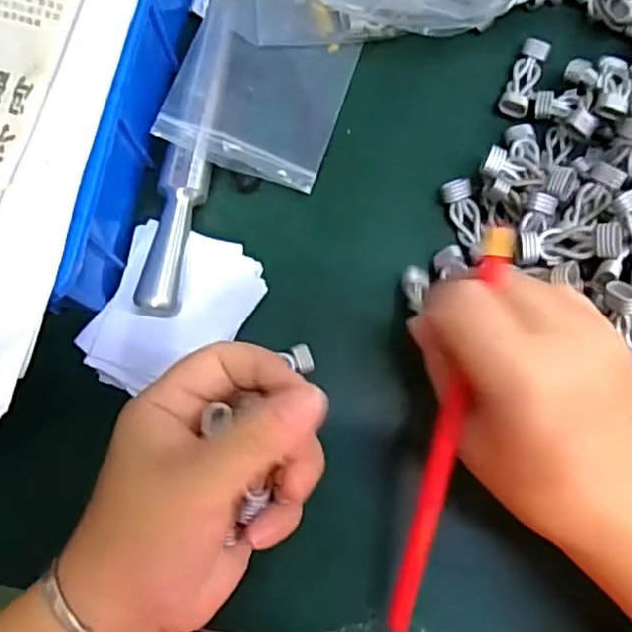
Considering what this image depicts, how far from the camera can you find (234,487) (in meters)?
0.23

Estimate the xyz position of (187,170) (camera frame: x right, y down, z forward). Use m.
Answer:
(-0.062, -0.070, 0.317)

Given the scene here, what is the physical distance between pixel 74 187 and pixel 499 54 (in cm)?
23.6

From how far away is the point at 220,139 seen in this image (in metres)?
0.33

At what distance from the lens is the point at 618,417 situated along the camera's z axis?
23.1 centimetres

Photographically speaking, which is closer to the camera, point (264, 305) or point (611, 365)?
point (611, 365)

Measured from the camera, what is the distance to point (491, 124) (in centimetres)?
34.4

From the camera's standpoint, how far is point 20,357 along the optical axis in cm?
23.6

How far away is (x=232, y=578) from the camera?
258 mm

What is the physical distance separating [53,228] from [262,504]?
13.1cm

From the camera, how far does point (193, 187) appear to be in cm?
31.9

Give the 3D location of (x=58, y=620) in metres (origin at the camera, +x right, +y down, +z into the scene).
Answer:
(-0.088, 0.104, 0.225)

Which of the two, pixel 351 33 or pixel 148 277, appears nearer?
pixel 148 277

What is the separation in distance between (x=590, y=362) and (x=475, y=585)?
0.456 ft

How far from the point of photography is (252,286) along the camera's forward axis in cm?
32.5

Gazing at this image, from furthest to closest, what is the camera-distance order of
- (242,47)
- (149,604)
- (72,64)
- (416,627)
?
(242,47)
(416,627)
(72,64)
(149,604)

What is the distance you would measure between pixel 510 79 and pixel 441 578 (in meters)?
0.26

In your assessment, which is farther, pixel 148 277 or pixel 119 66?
pixel 148 277

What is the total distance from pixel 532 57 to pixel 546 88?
0.71 inches

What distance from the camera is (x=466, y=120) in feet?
1.13

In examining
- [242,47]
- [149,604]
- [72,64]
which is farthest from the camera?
[242,47]

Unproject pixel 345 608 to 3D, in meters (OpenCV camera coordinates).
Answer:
(0.014, 0.136, 0.303)

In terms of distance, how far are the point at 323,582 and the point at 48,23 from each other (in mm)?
264
